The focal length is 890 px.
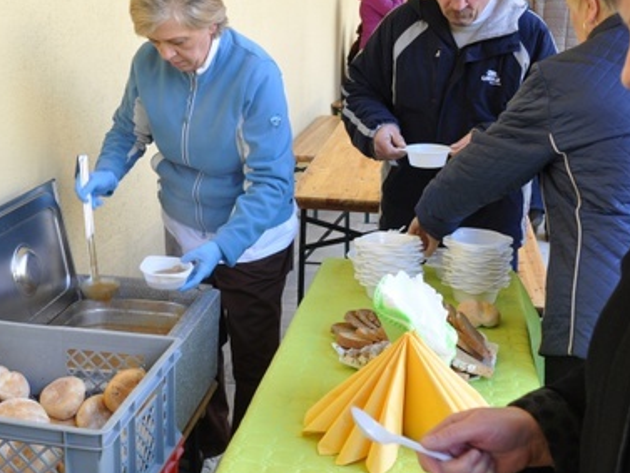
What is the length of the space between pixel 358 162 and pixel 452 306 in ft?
7.84

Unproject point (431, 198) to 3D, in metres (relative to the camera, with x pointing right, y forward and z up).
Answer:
(0.29, 2.23, 0.10)

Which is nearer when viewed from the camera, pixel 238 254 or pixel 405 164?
pixel 238 254

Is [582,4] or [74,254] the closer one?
[582,4]

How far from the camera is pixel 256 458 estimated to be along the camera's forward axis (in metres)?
1.59

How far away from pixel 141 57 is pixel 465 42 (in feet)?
3.54

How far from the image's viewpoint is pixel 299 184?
4.16 metres

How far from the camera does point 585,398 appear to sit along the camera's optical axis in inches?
44.4

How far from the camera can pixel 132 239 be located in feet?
10.6

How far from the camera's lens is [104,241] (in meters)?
2.96

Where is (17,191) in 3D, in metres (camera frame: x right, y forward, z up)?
(-0.80, 2.41, 0.12)

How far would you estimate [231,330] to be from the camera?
2.76 m

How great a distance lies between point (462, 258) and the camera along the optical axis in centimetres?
222

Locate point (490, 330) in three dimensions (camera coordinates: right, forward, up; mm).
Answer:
(427, 2186, -227)

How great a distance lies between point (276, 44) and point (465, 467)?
4.65 metres

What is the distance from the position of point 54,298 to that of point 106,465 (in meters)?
0.93

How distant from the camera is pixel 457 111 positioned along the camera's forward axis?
3012 millimetres

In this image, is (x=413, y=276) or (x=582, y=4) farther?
(x=413, y=276)

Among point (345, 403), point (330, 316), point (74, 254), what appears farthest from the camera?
point (74, 254)

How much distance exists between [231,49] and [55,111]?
0.56m

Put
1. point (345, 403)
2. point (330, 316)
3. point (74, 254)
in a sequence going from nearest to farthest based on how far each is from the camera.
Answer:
point (345, 403), point (330, 316), point (74, 254)

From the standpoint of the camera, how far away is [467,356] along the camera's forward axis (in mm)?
1914

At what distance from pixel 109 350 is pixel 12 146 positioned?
2.51 ft
